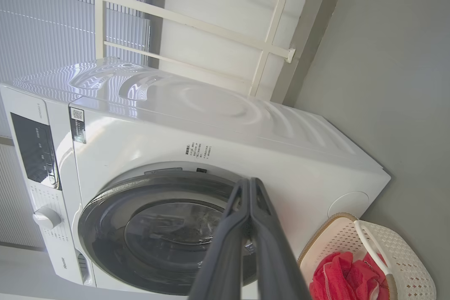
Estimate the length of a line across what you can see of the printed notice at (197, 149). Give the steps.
Actual span ≈ 4.6 cm
Edge pixels: (186, 147), (210, 153)
Apparent span = √((210 - 186)² + (153 - 147)²) = 25 px
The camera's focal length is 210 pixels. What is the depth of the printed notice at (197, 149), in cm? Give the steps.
Distance from the camera = focal length × actual span / apparent span = 210 × 4.6 / 25 = 38.6 cm
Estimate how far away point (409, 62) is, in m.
0.506
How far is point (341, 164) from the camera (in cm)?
43.3
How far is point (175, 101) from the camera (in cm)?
45.1
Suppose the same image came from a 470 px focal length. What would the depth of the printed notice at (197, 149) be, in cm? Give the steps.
Distance from the camera = focal length × actual span / apparent span = 470 × 4.6 / 25 = 86.5 cm
